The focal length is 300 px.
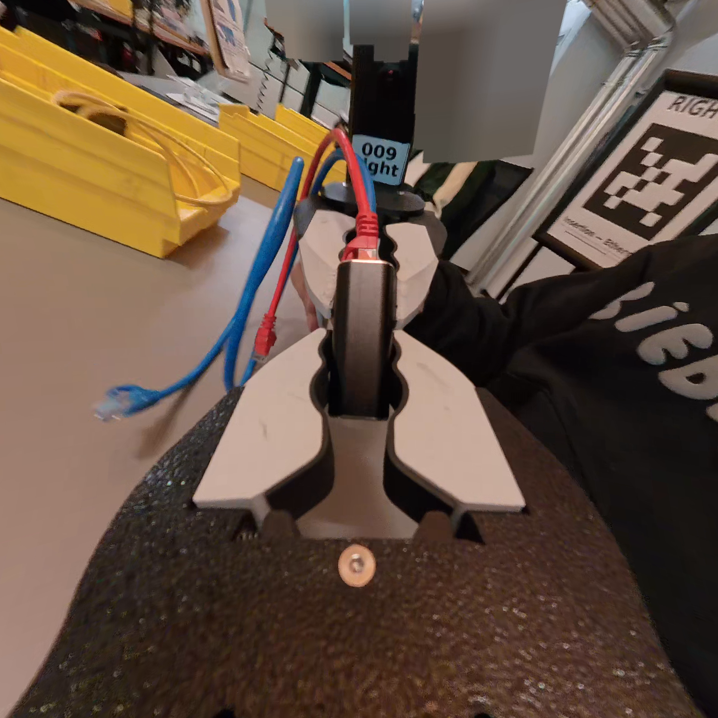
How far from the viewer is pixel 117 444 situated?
177 millimetres

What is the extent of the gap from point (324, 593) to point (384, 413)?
0.217ft

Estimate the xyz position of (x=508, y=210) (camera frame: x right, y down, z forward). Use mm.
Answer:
(1830, -1826, 3699)

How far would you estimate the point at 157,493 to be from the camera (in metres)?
0.063

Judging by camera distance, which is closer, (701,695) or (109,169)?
(701,695)

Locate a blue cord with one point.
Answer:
(272, 248)

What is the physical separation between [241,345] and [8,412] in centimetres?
14.9

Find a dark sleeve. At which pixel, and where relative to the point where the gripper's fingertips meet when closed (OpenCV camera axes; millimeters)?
(479, 322), offset (153, -36, 238)

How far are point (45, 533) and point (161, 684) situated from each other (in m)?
0.161

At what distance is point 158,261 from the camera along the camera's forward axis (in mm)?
316

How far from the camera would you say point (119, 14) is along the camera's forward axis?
2243 millimetres

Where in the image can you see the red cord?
(359, 202)

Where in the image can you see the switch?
(363, 334)

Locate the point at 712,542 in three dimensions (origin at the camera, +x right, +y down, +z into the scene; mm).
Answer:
(214, 111, 182)

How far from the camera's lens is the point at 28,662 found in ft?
0.368

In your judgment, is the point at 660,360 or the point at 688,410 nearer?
the point at 688,410

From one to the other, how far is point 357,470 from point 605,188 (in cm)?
73.3

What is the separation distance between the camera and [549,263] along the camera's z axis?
272.0cm

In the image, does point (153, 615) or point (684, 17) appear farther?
point (684, 17)

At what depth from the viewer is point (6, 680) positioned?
108 millimetres

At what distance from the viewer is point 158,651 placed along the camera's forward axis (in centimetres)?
4.1
